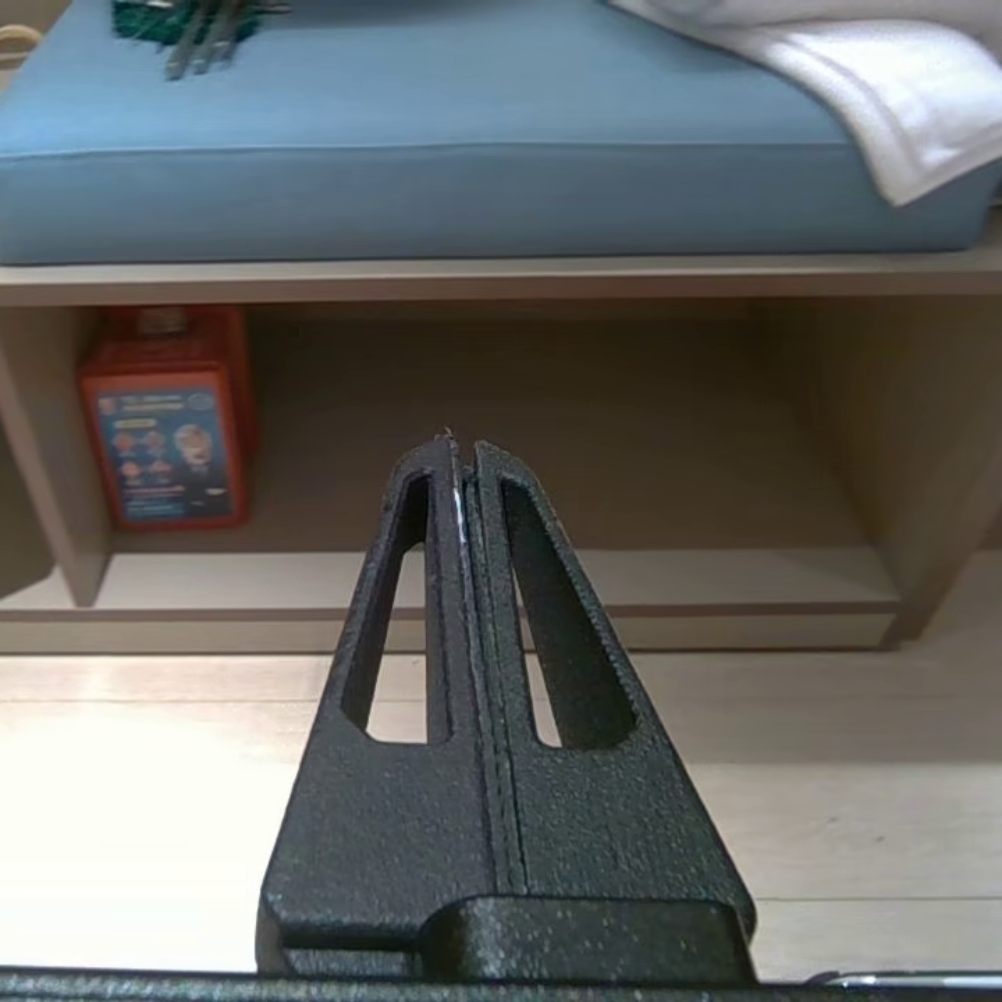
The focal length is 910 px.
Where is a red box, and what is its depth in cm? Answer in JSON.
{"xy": [159, 394], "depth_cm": 82.4}
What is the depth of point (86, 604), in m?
0.865
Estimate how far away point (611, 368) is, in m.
1.115
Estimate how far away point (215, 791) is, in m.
0.801
